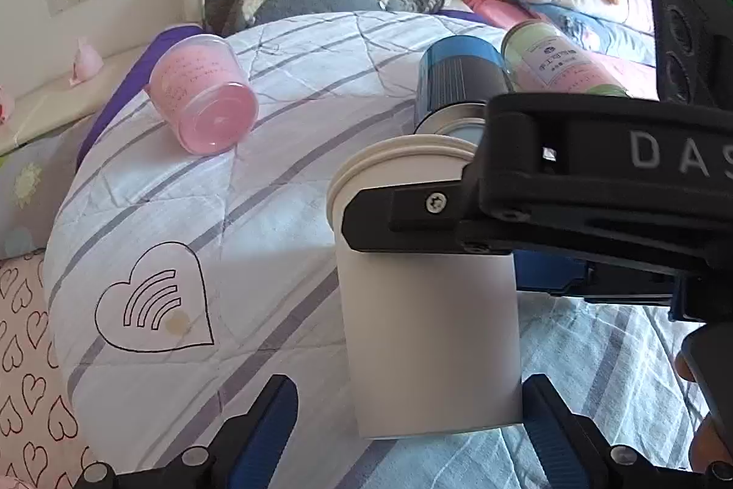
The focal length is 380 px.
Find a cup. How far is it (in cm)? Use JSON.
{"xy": [429, 323], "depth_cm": 10.7}
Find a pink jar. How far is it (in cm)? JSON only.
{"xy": [199, 86], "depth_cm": 17.2}
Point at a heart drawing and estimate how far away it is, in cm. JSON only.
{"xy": [151, 312], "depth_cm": 14.5}
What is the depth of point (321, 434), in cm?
12.9
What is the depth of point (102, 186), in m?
0.183
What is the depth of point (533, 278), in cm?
15.2
